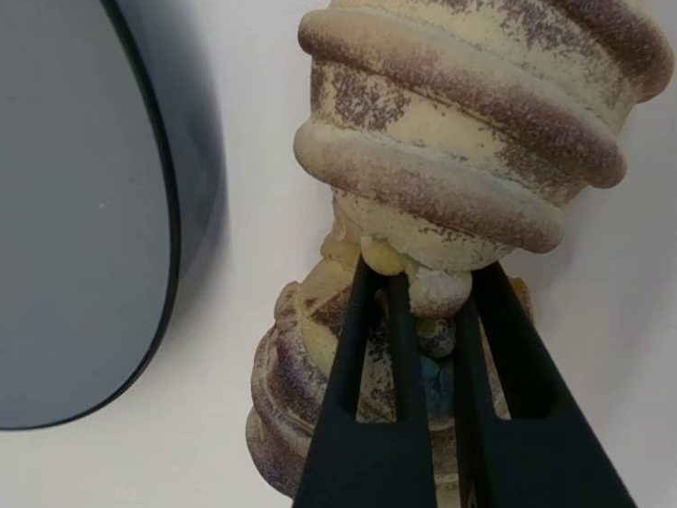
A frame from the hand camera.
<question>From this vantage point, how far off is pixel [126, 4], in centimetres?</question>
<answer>15 centimetres</answer>
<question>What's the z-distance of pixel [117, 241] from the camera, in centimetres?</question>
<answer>17 centimetres</answer>
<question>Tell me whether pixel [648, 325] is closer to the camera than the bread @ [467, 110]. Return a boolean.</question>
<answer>false</answer>
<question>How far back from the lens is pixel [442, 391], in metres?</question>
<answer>0.11 metres</answer>
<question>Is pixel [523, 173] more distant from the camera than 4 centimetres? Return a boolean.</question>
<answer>true</answer>
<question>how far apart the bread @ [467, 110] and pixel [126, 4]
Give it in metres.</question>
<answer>0.11 metres</answer>
